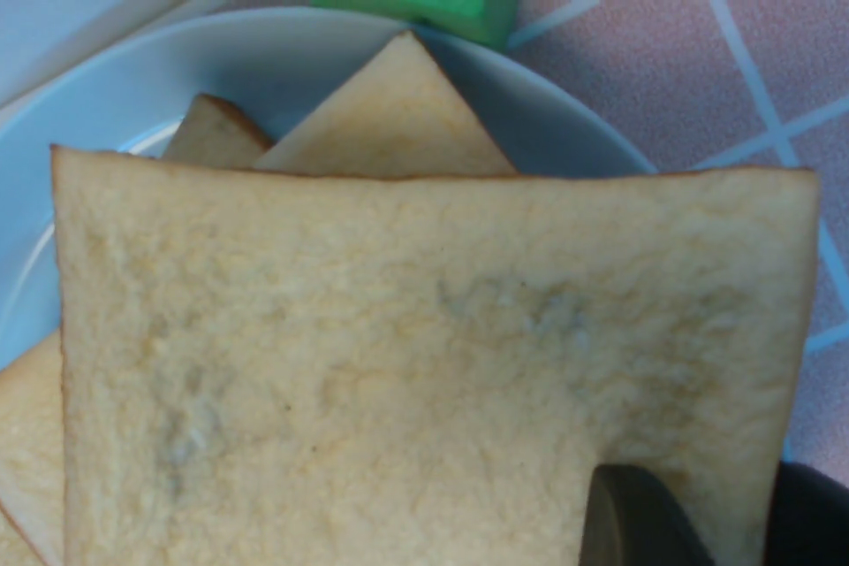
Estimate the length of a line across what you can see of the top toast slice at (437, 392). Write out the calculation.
True size ≈ 10.5 cm
Opposite edges: (63, 392), (793, 392)
Apparent size = 793 - 63 = 730 px
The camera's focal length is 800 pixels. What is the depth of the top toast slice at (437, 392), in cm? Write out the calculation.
Distance = focal length * true size / apparent size = 800 * 10.5 / 730 = 11.5 cm
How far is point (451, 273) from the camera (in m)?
0.11
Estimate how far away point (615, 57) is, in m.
0.17
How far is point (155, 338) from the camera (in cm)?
11.7
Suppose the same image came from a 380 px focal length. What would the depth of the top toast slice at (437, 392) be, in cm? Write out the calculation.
Distance = focal length * true size / apparent size = 380 * 10.5 / 730 = 5.5 cm
